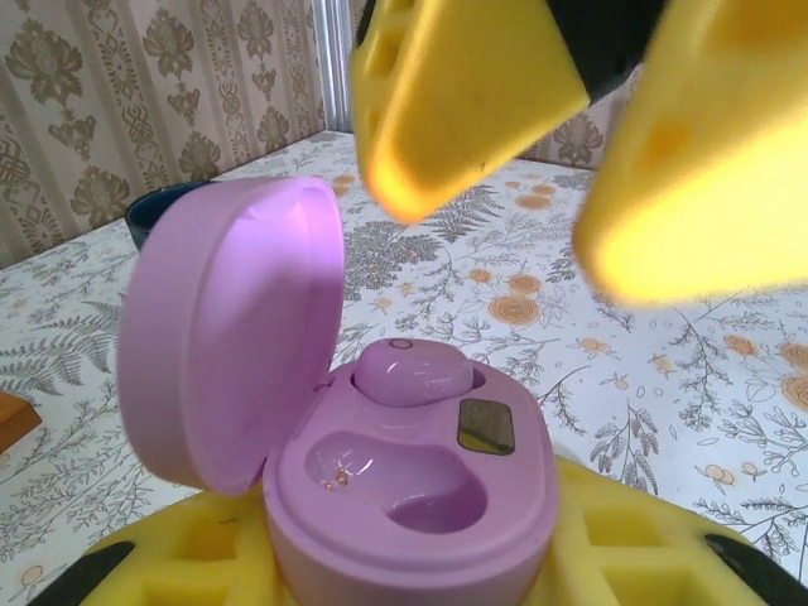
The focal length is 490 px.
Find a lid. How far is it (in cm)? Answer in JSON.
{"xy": [231, 318], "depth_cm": 6.9}
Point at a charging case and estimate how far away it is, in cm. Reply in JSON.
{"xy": [402, 504], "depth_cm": 6.3}
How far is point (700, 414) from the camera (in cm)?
29.9
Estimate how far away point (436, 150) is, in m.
0.10
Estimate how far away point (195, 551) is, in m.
0.07
